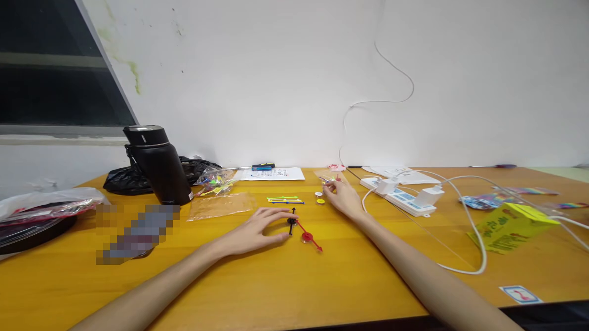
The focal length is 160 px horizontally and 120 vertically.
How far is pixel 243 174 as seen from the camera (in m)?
0.624

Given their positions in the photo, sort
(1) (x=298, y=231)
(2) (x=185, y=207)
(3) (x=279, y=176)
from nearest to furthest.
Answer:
1. (1) (x=298, y=231)
2. (2) (x=185, y=207)
3. (3) (x=279, y=176)

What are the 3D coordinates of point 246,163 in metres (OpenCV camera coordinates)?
(-0.218, -0.014, 0.690)

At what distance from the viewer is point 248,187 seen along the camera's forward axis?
52.9 centimetres

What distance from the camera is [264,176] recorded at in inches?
23.97

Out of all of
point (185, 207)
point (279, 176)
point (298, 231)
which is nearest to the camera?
point (298, 231)

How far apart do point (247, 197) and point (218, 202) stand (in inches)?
3.19

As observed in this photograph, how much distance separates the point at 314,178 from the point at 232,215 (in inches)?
13.69

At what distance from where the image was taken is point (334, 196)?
42.5 cm

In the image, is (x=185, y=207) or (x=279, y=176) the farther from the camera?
(x=279, y=176)

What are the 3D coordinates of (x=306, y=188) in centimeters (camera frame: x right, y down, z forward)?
(3.9, 10.9, 55.3)

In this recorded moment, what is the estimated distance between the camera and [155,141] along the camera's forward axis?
31.9cm

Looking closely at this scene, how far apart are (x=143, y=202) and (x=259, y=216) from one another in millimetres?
374

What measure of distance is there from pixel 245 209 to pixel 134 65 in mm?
657

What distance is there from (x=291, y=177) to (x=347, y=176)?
240 mm

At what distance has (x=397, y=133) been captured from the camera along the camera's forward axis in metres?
0.697

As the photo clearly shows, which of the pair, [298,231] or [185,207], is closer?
[298,231]

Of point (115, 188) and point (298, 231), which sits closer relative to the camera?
point (298, 231)

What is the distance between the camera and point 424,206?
0.465 meters

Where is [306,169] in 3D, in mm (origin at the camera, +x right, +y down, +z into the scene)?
(50, 26, 697)

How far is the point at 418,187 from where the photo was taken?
619 mm

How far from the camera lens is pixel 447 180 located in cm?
43.2

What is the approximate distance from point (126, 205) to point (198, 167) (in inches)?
8.94
